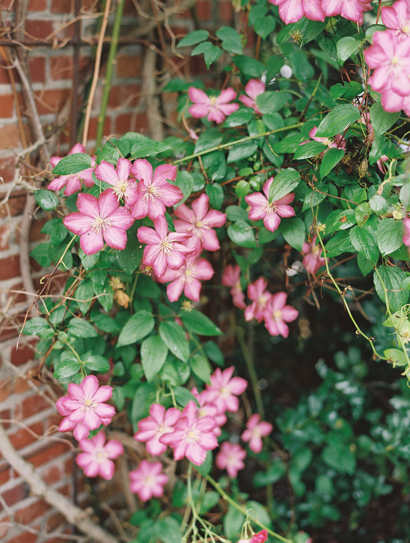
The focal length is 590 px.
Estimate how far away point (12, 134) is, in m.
1.81
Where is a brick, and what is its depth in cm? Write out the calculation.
Pixel: (47, 454)
Opposite edges: (29, 461), (68, 445)
Apparent size = √((68 - 29)² + (461 - 445)²) = 42 px
Physical size ≈ 15.1 cm
Distance = focal length × physical size / apparent size = 590 × 15.1 / 42 = 212.1 cm
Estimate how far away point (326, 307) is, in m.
2.90
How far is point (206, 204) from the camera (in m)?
1.65
